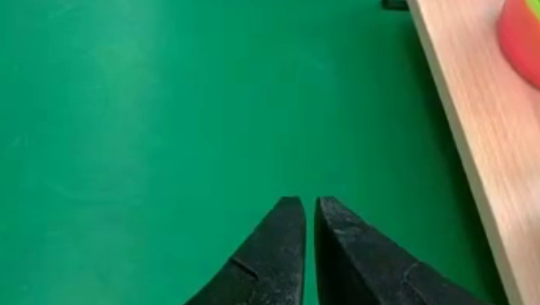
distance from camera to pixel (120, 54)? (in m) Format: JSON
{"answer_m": 0.358}
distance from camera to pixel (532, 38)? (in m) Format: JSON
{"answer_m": 0.309}
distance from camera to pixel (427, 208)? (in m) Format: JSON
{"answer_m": 0.328}
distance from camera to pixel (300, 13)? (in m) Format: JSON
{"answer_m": 0.404}
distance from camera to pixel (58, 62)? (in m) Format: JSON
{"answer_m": 0.347}
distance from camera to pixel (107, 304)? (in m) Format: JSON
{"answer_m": 0.272}
